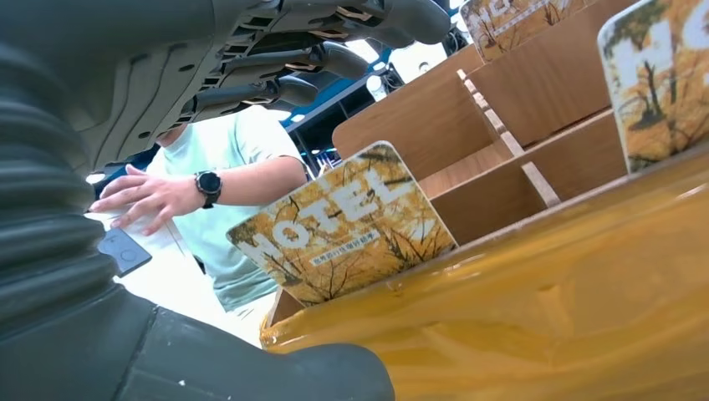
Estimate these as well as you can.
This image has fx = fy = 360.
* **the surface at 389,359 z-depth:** 106 millimeters
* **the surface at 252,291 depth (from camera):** 919 millimeters
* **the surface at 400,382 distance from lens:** 107 millimeters
